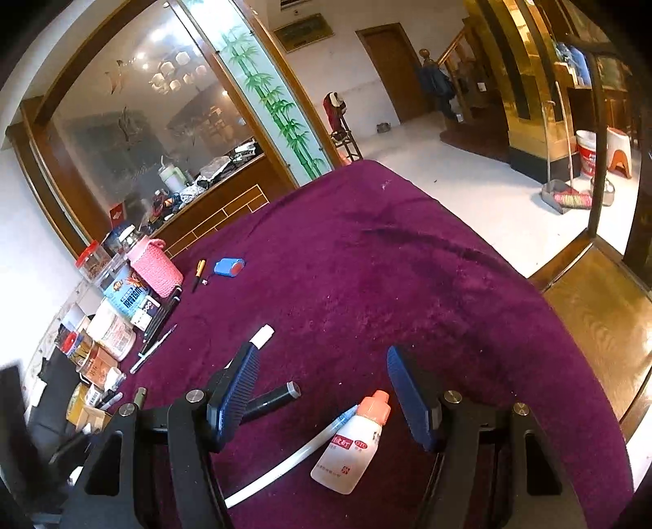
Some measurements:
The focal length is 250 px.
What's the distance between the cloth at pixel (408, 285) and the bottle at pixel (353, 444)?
14.8 centimeters or so.
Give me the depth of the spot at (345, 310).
Close to 23.6 centimeters.
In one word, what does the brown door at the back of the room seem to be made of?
Wood
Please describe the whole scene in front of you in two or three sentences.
My two dark gripper fingers reach over a table covered in purple fabric, where there are a few pens and a small white bottle with an orange cap. Jars, containers and a pink item are crowded together along the left edge. Beyond the table are a glass panel with a green bamboo design, a pale floor, a wooden door and a staircase.
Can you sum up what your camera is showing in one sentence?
A table draped in purple cloth holds pens, a small orange-capped bottle and a cluster of jars, with a white-floored room behind it.
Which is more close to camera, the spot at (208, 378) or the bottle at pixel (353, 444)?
That's the bottle at pixel (353, 444).
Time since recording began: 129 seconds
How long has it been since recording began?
It has been 129 seconds since recording began.
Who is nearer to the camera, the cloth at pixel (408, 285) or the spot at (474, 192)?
The cloth at pixel (408, 285) is the nearer one.
